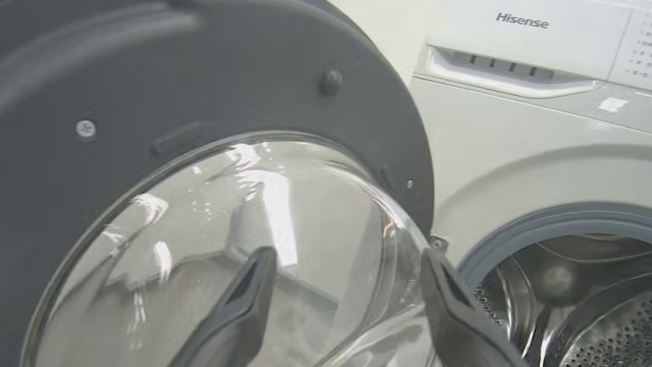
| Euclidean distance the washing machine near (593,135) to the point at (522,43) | 12.4 centimetres |
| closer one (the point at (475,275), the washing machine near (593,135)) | the washing machine near (593,135) |
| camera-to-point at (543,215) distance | 38.9 centimetres |
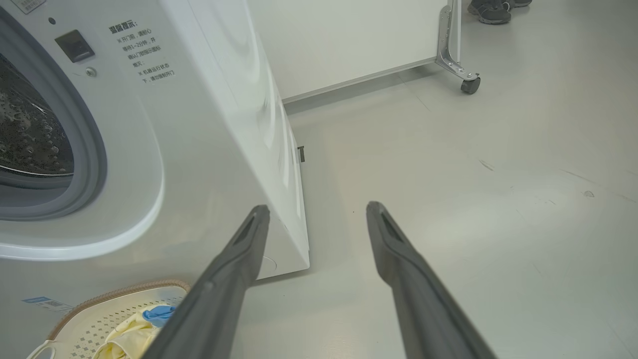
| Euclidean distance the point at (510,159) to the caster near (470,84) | 31.5 centimetres |
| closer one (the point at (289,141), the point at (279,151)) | the point at (279,151) |
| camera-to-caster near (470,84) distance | 76.6 centimetres |
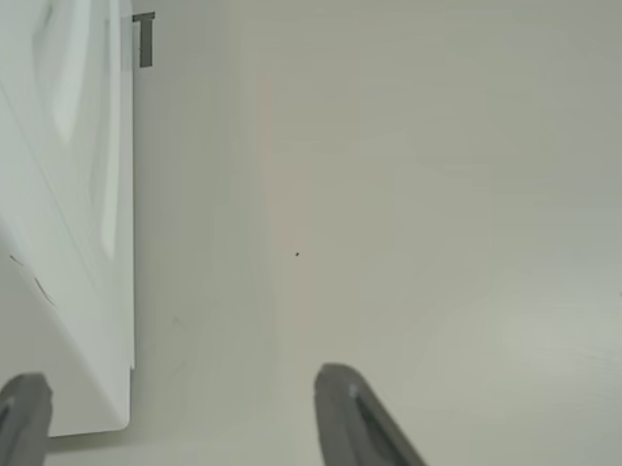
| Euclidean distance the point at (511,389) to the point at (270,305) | 15.1 centimetres |
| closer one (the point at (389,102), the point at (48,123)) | the point at (48,123) |
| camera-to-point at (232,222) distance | 48.4 centimetres |
